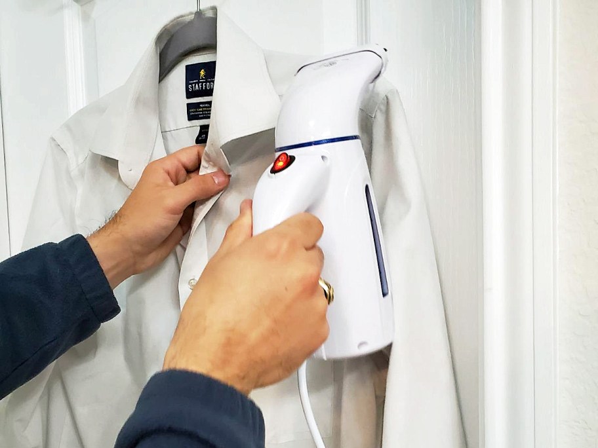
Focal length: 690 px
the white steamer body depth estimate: 60.8 centimeters
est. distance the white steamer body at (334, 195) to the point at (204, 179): 17.6 centimeters
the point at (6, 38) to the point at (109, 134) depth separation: 13.2 centimeters
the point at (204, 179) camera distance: 72.4 centimeters
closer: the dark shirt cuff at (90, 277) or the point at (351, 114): the point at (351, 114)
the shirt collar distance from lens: 69.0 centimeters
